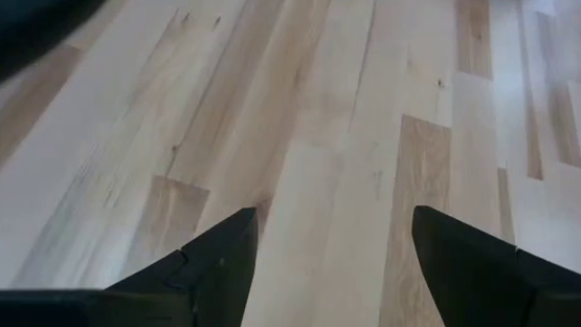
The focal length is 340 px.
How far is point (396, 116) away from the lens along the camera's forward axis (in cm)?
29.2

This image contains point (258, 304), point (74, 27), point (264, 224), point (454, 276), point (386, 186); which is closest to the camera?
point (454, 276)

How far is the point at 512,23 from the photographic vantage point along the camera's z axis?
37.7cm

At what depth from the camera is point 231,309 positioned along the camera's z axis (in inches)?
3.21

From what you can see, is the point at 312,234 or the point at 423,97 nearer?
the point at 312,234

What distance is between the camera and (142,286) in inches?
2.35

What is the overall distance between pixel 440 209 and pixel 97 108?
0.887 ft

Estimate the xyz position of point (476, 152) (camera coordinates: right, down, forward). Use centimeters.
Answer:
(16.3, -1.0, 28.8)

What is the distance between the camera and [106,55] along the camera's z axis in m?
0.28

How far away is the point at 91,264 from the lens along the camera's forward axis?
0.689 feet

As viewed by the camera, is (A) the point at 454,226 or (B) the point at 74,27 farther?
(B) the point at 74,27

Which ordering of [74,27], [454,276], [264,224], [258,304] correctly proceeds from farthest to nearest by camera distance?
[74,27]
[264,224]
[258,304]
[454,276]

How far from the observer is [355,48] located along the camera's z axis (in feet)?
1.06

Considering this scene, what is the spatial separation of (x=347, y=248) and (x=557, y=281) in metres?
0.18

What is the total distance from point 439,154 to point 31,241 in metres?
0.30

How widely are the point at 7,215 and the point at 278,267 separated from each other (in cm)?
17.1

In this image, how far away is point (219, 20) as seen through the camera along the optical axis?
314mm

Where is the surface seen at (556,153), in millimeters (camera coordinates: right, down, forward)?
(247, -9, 300)

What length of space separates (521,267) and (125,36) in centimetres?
31.9

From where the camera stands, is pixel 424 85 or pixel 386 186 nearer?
pixel 386 186

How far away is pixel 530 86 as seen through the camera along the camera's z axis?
0.34 meters

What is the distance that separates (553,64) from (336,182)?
299mm

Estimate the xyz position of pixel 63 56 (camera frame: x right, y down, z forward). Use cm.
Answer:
(-17.8, -8.4, 27.4)
